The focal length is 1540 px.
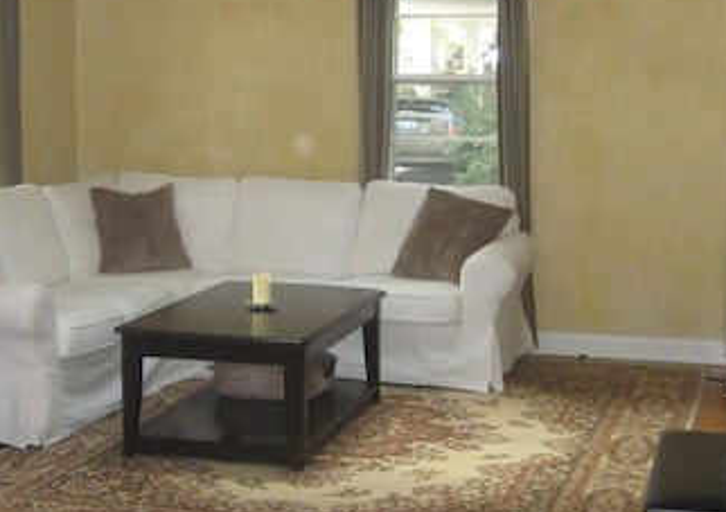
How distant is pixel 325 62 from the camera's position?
791cm

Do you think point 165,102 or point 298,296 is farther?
point 165,102

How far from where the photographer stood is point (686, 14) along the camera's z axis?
7.47 metres

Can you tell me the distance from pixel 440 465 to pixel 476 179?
2.55 m

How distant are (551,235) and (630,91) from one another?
31.7 inches

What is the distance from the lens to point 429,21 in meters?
7.80

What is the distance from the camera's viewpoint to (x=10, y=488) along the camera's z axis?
5.24 metres

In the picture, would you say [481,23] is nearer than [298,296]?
No

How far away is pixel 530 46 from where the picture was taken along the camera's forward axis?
25.1ft

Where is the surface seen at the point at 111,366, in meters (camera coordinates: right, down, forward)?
(-1.04, 0.46, 6.32)

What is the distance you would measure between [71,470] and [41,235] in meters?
1.75

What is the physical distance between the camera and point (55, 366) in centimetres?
582

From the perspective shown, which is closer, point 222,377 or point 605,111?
point 222,377

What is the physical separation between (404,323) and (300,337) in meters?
1.48

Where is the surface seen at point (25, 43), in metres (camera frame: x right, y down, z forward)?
(-1.69, -1.07, 7.66)

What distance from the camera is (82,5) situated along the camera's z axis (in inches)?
322

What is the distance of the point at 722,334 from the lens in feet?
24.9

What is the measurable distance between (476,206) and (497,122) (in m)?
0.72

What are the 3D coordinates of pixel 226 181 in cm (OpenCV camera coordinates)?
(-69, -38, 774)

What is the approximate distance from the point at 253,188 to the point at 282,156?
0.45 meters

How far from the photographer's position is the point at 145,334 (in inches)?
219
